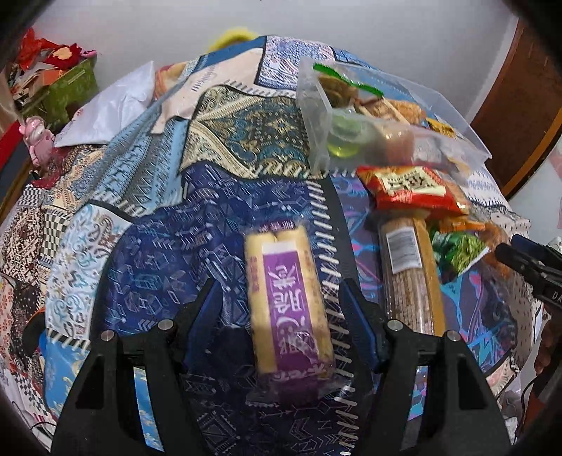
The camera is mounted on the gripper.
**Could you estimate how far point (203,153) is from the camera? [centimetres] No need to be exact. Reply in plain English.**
Point (203,153) is at a depth of 19 cm.

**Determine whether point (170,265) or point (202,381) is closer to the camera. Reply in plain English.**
Comparing point (170,265) and point (202,381), the smaller distance from the camera belongs to point (202,381).

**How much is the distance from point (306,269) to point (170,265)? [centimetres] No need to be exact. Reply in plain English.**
The distance from point (306,269) to point (170,265) is 10 cm.

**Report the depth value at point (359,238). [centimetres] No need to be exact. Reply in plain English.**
The photo places point (359,238) at a depth of 16 cm.

